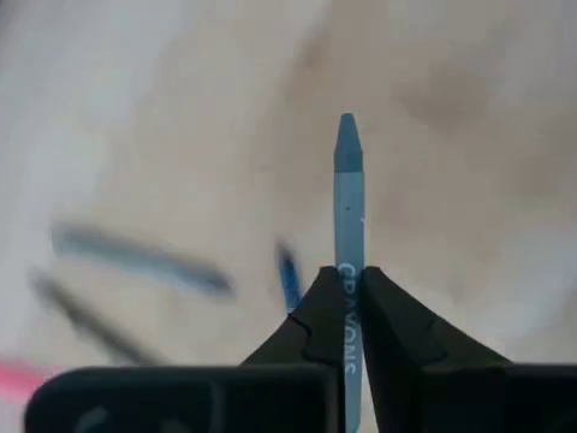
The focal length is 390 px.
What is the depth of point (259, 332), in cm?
20.7
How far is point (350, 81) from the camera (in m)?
0.169
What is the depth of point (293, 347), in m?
0.064
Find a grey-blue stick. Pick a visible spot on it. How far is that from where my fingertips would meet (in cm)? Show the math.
Where the fingertips would meet: pixel (351, 288), depth ≈ 11.0 cm
Grey-blue stick: pixel (78, 241), depth ≈ 18.6 cm
Forward = object depth - fingertip depth = 18.6 - 11.0 = 7.6 cm
Right of the fingertips ≈ -12.4 cm
Down from the fingertips ≈ -0.9 cm
Total distance = sqrt(forward^2 + right^2 + down^2) = sqrt(7.6^2 + (-12.4)^2 + (-0.9)^2) = 14.6 cm
